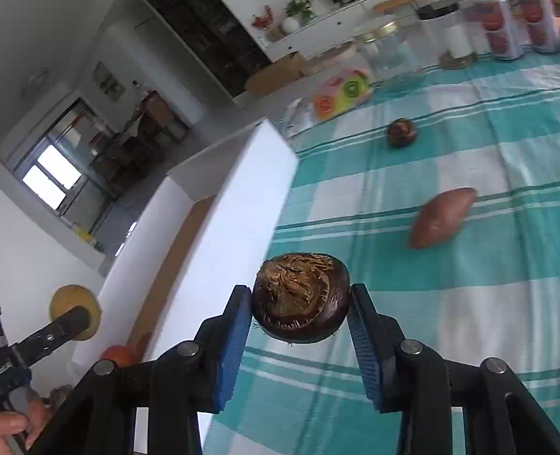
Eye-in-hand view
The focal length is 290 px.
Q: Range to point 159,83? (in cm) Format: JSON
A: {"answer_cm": 375.5}
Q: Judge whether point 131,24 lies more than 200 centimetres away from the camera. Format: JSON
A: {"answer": true}
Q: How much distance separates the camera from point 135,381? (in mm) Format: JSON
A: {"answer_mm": 68}
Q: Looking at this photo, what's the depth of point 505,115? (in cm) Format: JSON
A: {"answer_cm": 26.9}
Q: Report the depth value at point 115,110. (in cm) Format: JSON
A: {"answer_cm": 436.9}
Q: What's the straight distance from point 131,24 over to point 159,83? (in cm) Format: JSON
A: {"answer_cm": 118.5}
